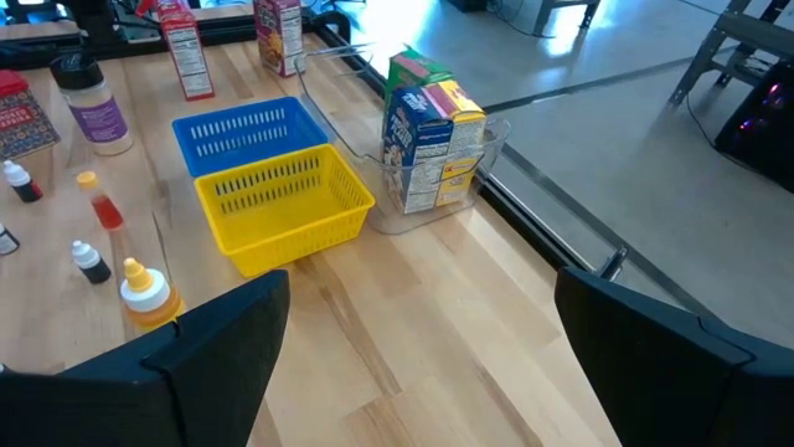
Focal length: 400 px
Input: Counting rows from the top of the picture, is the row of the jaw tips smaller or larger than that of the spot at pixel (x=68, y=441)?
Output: The row number is smaller for the jaw tips.
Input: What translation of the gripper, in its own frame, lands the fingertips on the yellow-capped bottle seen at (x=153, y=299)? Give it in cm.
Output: You'd move 17.4 cm left, 8.8 cm down and 14.0 cm forward.
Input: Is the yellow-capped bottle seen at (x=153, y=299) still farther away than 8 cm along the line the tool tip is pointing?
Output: yes
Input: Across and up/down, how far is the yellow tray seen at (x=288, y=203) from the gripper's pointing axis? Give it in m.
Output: The alignment correction needed for the yellow tray seen at (x=288, y=203) in gripper coordinates is 0.133 m left and 0.087 m down.
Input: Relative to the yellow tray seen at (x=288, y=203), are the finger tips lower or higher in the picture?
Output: In the picture, the finger tips appear lower than the yellow tray seen at (x=288, y=203).
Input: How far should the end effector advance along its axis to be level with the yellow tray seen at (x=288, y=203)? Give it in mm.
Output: Approx. 350 mm.
